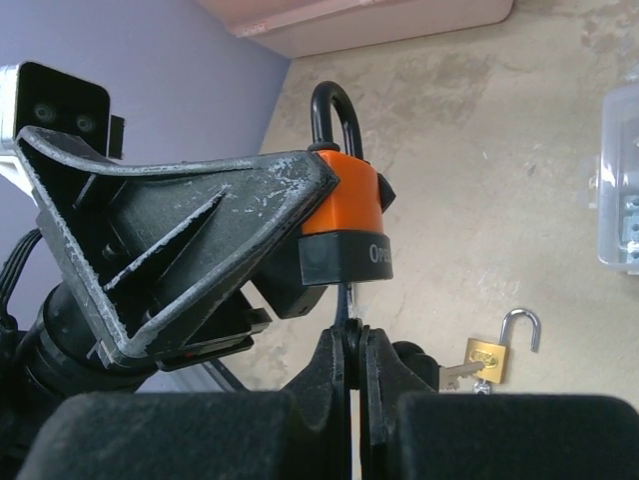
| the point at (207,86) camera depth | 69.0 centimeters |
| the point at (357,210) camera distance | 13.7 centimeters |
| the point at (610,132) depth estimate | 29.6 centimeters |
| viewer distance to the point at (119,104) | 63.4 centimeters |
| measured distance the point at (610,132) to the point at (357,210) | 26.5 centimeters |
| the point at (527,227) distance from lens | 36.8 centimeters |
| depth at the point at (52,298) | 19.8 centimeters |
| lens-to-point at (77,80) distance | 21.7 centimeters |
